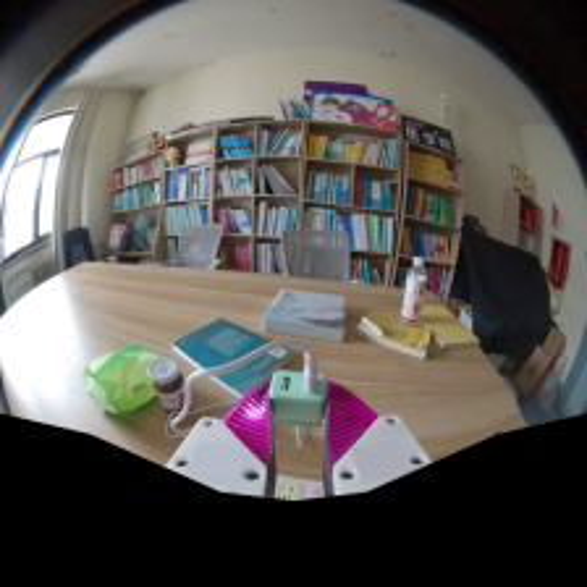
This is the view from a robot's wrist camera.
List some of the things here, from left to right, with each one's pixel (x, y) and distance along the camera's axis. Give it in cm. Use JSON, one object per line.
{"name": "green plastic bag", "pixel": [119, 383], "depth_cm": 28.6}
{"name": "wooden bookshelf", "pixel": [153, 216], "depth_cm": 214.5}
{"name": "brown jar", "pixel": [166, 376], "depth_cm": 29.2}
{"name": "gray mesh chair", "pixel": [197, 245], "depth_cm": 190.0}
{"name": "teal book", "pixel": [221, 341], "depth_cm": 51.2}
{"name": "thick light blue book", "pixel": [294, 313], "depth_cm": 61.9}
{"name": "gray mesh chair", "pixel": [307, 252], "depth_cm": 147.2}
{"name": "yellow book", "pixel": [389, 331], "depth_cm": 58.1}
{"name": "wooden bookshelf", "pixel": [389, 258], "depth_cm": 186.1}
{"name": "plastic bottle", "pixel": [417, 276], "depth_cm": 59.9}
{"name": "wooden bookshelf", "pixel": [428, 169], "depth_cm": 152.2}
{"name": "yellow book", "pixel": [449, 331], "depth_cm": 59.2}

